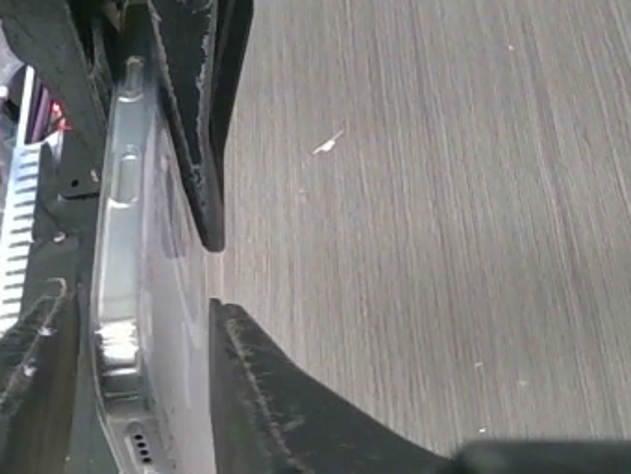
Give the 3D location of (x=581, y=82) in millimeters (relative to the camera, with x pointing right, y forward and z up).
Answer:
(153, 509, 92)

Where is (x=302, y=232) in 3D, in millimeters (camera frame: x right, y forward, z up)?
(-10, 507, 3)

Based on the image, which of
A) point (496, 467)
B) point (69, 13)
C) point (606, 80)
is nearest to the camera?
point (496, 467)

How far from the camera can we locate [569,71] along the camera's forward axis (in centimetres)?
51.3

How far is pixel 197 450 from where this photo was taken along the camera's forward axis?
0.17 metres

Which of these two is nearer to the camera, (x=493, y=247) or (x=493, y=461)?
(x=493, y=461)

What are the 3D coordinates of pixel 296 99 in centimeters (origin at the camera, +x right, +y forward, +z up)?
(-1.5, 55.0, 9.4)

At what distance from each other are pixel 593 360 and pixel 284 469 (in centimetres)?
39.6

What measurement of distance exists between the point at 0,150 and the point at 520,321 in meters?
0.39

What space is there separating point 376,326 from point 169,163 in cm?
29.6

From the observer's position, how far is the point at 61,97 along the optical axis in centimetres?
19.2

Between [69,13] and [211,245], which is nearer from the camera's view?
[69,13]

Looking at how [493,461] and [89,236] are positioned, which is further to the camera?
[89,236]

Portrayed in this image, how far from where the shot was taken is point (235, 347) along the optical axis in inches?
4.54

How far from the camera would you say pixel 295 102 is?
550 mm

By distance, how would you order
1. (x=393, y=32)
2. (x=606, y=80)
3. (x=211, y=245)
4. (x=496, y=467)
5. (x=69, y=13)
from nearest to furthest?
(x=496, y=467) < (x=69, y=13) < (x=211, y=245) < (x=606, y=80) < (x=393, y=32)

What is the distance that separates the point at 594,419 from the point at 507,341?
0.06m

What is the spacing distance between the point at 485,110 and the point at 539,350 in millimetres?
152

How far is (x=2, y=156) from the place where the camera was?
1.923 ft

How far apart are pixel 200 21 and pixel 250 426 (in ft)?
0.40

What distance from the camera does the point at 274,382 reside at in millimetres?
102

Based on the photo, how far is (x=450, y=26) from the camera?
54.7cm

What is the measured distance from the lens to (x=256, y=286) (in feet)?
1.63
